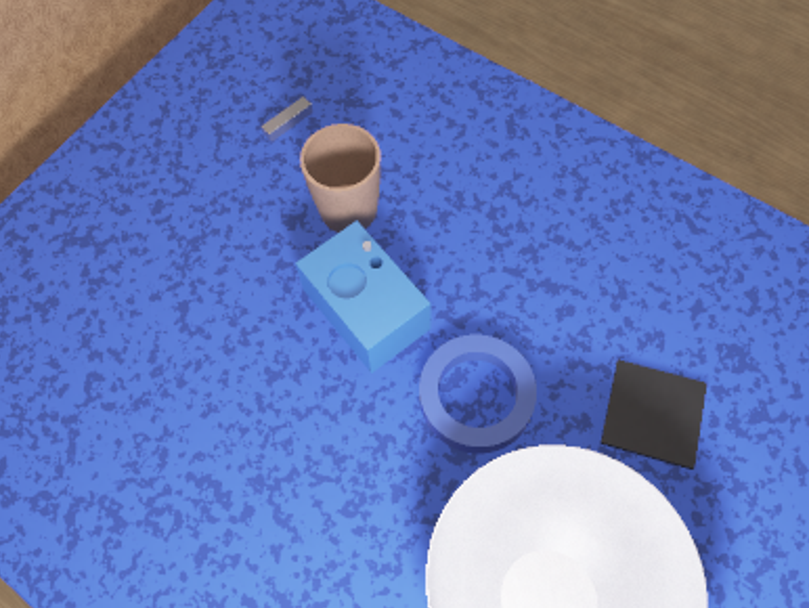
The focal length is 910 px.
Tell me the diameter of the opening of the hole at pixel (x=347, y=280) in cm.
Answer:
about 3.9 cm
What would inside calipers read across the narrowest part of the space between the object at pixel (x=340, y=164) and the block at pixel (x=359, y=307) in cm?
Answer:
about 1.3 cm
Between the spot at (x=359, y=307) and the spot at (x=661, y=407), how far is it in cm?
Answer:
about 30.4 cm
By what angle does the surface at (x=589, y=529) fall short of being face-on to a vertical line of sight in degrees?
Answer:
about 45 deg
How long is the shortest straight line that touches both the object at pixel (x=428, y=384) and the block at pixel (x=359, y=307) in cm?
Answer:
about 2.8 cm
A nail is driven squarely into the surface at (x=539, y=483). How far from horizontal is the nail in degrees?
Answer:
about 31 deg
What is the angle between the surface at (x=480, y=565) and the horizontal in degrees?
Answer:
about 43 deg
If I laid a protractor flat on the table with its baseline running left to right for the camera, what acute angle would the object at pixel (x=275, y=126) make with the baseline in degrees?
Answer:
about 41 deg
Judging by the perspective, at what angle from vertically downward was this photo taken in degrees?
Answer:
about 24 deg
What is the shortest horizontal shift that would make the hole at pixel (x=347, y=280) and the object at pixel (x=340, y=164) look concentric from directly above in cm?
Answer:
about 11.7 cm
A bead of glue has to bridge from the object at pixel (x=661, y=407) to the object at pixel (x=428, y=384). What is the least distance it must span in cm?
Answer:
about 6.7 cm
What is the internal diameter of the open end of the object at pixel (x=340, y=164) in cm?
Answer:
about 7.3 cm
